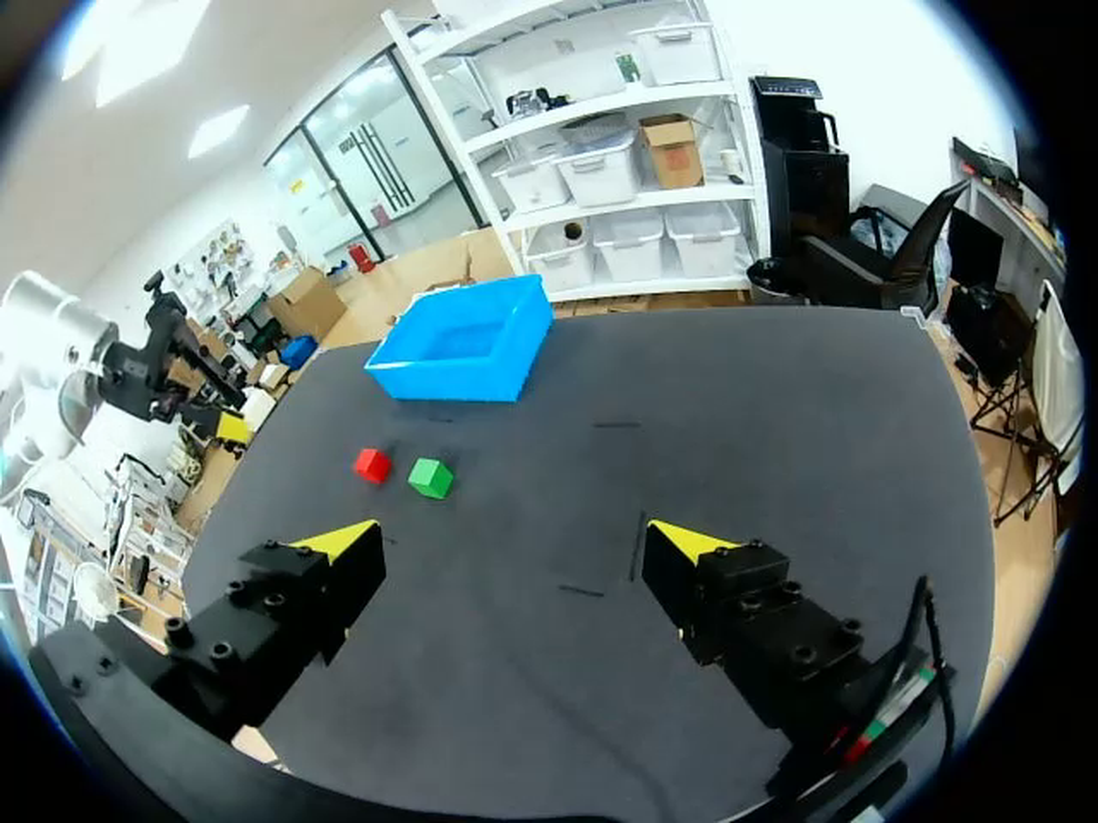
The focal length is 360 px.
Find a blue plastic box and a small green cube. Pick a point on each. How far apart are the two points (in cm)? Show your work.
Blue plastic box: at (467, 342), depth ≈ 54.6 cm
Small green cube: at (429, 479), depth ≈ 34.7 cm
Offset in the image plane ≈ 16.8 cm
Depth offset = 54.6 - 34.7 = 19.9 cm
Total distance = sqrt(offset in the image plane^2 + depth offset^2) = sqrt(16.8^2 + 19.9^2) = 26.0 cm
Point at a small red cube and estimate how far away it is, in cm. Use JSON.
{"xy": [371, 467], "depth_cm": 40.2}
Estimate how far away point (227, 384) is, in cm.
219.0
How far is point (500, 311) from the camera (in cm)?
52.3
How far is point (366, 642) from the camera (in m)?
0.269
